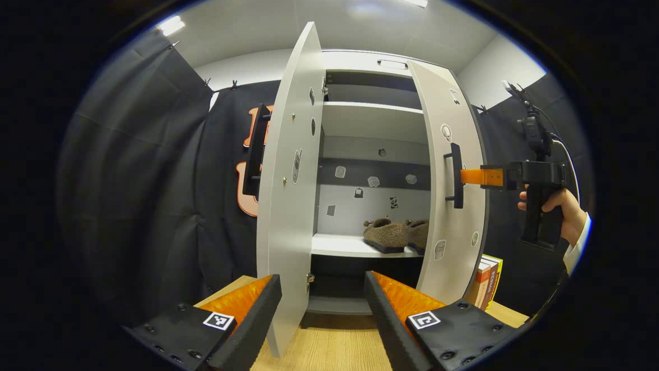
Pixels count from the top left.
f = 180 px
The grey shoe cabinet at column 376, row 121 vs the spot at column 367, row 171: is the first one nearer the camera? yes
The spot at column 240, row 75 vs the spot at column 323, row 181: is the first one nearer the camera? no
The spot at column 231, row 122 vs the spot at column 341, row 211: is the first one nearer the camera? no
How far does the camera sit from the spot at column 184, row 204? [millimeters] 747 mm
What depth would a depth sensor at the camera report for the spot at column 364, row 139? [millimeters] 701 mm
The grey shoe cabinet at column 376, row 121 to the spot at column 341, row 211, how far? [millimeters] 396 mm
